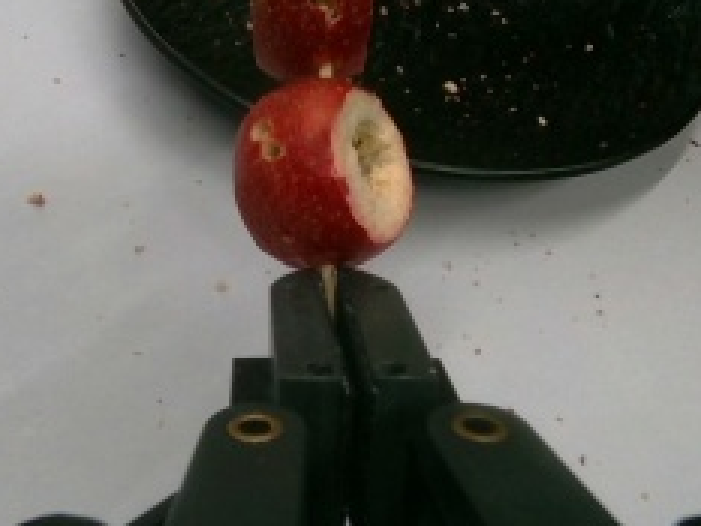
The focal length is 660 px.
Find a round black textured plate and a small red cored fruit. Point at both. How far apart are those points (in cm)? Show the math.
Round black textured plate: at (546, 49), depth ≈ 22.1 cm
Small red cored fruit: at (320, 157), depth ≈ 8.1 cm
Difference in the image plane ≈ 11.0 cm
Depth difference = 22.1 − 8.1 = 14.0 cm
Distance = √(difference in the image plane² + depth difference²) = √(11.0² + 14.0²) = 17.8 cm
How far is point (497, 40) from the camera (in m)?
0.222
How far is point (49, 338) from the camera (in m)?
0.157
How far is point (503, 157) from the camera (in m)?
0.176
